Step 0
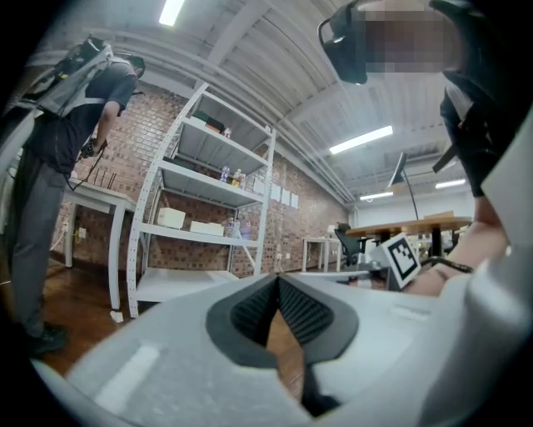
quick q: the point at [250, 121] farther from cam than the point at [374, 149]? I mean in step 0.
No

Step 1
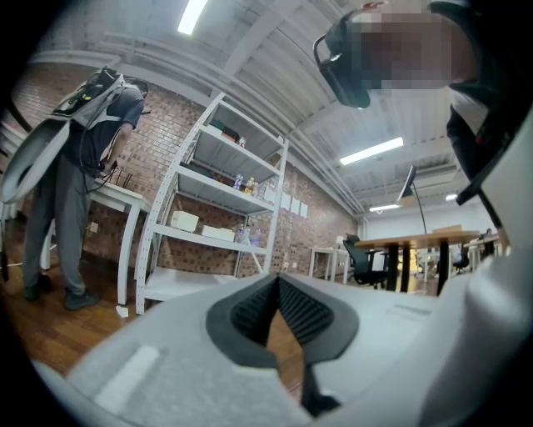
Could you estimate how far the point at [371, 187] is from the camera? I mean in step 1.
The camera is separated from the point at [371, 187] by 3.18 m.

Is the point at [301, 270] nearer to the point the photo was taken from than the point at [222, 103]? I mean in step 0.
No

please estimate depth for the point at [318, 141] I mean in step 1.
Looking through the camera, the point at [318, 141] is about 2.31 m away.

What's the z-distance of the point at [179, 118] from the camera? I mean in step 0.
The point at [179, 118] appears at a camera distance of 0.70 m.

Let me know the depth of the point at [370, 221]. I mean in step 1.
The point at [370, 221] sits 4.12 m from the camera.

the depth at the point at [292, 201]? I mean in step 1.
The depth of the point at [292, 201] is 2.26 m.

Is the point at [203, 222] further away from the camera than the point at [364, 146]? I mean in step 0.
No

